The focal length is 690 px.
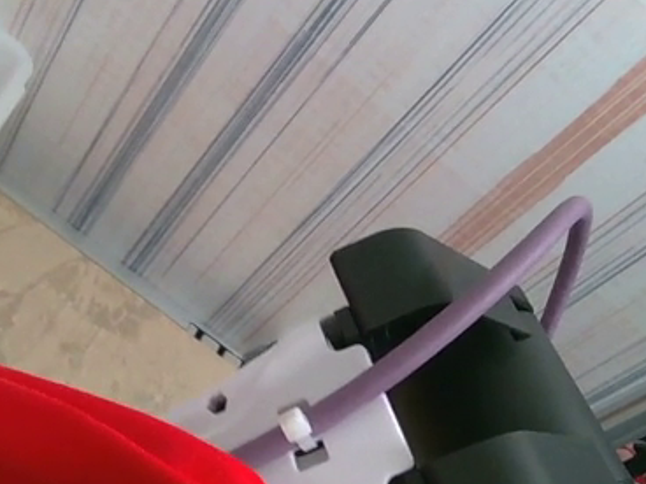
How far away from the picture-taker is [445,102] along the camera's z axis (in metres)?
0.594

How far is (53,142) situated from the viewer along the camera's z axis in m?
0.682

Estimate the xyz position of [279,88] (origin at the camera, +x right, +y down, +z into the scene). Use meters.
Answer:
(-0.039, -0.135, 0.613)

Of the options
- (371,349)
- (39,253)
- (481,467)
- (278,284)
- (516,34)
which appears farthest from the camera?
(278,284)

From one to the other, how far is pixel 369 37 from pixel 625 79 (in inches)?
7.89

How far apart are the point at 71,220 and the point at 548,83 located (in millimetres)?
489

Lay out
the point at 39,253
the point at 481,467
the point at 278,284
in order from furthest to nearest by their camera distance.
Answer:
the point at 278,284 → the point at 39,253 → the point at 481,467

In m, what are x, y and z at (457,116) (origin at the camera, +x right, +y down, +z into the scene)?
(0.112, -0.105, 0.598)

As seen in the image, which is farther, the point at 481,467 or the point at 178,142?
the point at 178,142

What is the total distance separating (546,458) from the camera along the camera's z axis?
166 millimetres

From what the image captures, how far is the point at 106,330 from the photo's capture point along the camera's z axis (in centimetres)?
61.7

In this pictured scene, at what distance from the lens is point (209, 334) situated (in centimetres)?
73.2

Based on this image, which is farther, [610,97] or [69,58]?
[69,58]

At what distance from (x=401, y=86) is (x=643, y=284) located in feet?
0.933

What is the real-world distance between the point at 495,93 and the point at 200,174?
0.918ft

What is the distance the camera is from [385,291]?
18.5cm

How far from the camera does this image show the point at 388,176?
636mm

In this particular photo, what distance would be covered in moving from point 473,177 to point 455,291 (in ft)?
1.475

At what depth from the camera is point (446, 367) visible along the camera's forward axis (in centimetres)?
20.9

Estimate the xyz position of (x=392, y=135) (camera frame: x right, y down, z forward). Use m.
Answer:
(0.059, -0.093, 0.617)

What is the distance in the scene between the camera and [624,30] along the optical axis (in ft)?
1.783

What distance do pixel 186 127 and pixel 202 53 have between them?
0.073 m

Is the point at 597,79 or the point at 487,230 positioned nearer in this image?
the point at 597,79
